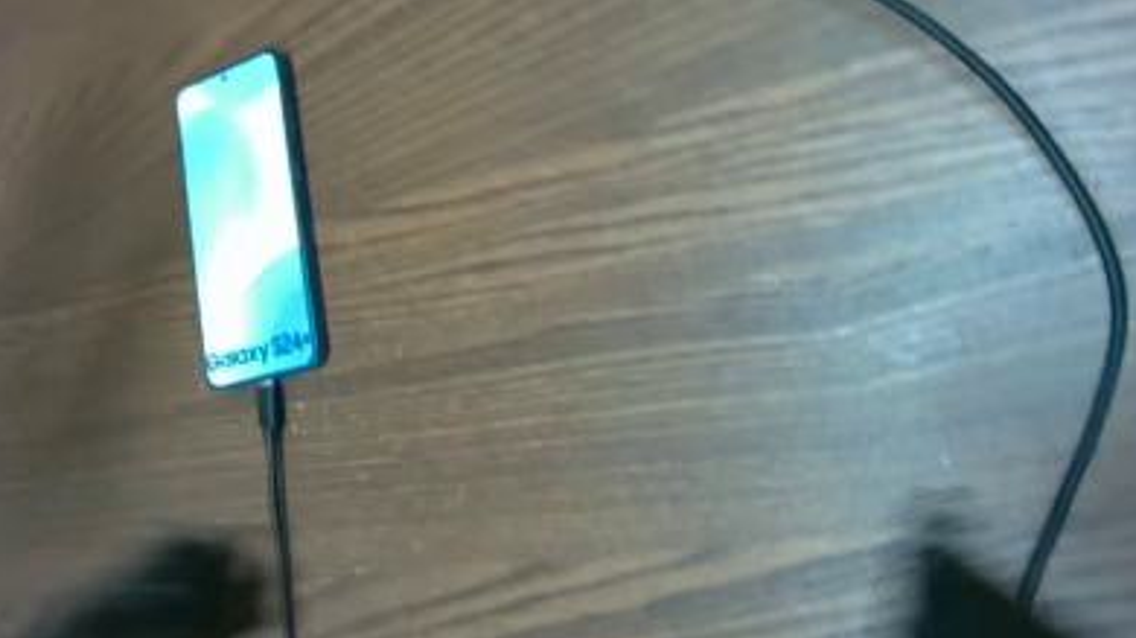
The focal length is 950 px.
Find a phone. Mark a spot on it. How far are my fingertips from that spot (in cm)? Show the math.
Where the fingertips would meet: at (578, 581), depth ≈ 9.5 cm
Phone: at (243, 147), depth ≈ 46.6 cm
Ahead = object depth − fingertip depth = 46.6 − 9.5 = 37.1 cm
Right of the fingertips ≈ -16.6 cm
Down from the fingertips ≈ -7.8 cm
Total distance = √(ahead² + right² + down²) = √(37.1² + (-16.6)² + (-7.8)²) = 41.4 cm
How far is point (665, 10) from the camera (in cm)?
37.7
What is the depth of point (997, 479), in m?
0.310
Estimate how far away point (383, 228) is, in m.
0.434
